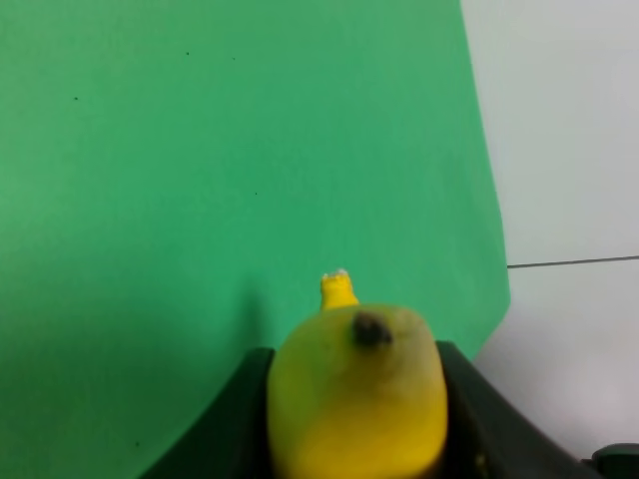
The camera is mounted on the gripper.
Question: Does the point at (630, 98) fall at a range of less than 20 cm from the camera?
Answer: no

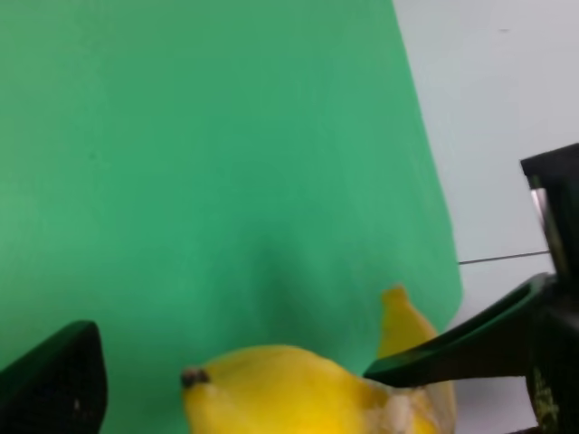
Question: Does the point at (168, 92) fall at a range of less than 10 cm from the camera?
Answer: no

